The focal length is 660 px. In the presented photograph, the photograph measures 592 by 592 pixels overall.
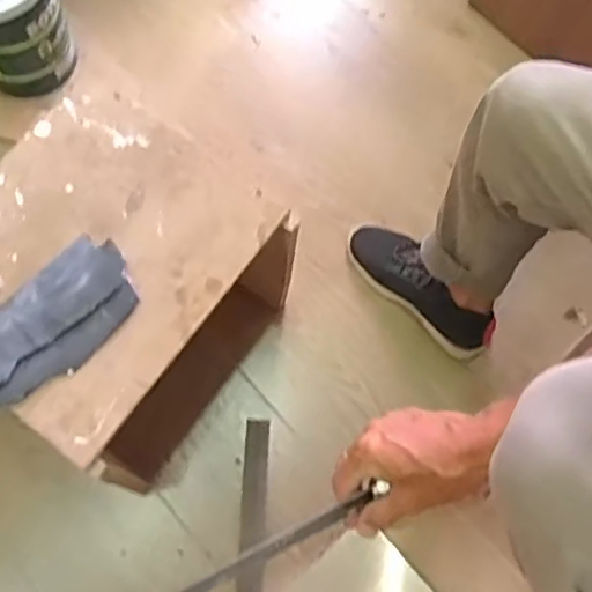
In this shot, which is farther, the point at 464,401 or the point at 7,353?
the point at 464,401

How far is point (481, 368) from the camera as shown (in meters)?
1.111

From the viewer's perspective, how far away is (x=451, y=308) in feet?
3.268

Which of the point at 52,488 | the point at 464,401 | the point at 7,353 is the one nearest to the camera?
the point at 7,353

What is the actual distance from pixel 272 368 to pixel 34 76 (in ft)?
2.154

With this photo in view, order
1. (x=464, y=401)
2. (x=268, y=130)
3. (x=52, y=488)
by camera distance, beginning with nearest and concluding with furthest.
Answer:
(x=52, y=488) → (x=464, y=401) → (x=268, y=130)

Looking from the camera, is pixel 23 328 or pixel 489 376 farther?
pixel 489 376

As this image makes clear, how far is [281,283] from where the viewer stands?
1075 mm

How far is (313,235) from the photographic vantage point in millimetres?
1109

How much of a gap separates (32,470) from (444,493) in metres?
0.689

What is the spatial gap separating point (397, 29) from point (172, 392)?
2.693 ft

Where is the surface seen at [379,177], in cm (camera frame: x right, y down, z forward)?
(15.4, -22.1, 122.7)

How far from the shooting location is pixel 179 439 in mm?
1003

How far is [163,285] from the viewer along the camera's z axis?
2.330ft

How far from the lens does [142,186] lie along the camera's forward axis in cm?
74.3

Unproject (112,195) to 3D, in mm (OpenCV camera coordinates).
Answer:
(-211, -115, 740)

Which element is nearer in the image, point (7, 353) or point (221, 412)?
point (7, 353)

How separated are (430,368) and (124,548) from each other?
54.4 cm

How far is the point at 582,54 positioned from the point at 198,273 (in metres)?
0.931

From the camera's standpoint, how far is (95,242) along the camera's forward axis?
0.710m

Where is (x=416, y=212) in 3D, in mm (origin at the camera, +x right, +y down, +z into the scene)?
(218, -153, 1211)

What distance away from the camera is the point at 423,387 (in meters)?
1.074

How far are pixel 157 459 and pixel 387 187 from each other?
62.9 cm
